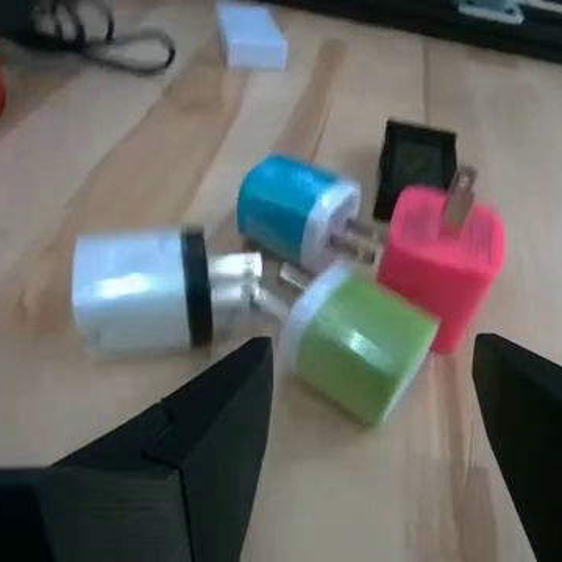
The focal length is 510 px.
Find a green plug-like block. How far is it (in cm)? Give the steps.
Location: (356, 333)
Endpoints: (295, 303), (412, 378)
Apparent size = √((412 − 295)² + (378 − 303)²) = 139 px
Real size ≈ 3.6 cm
Depth = focal length × real size / apparent size = 510 × 3.6 / 139 = 13.2 cm
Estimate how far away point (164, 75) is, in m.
0.28
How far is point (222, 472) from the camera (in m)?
0.07
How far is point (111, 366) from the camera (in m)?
0.14
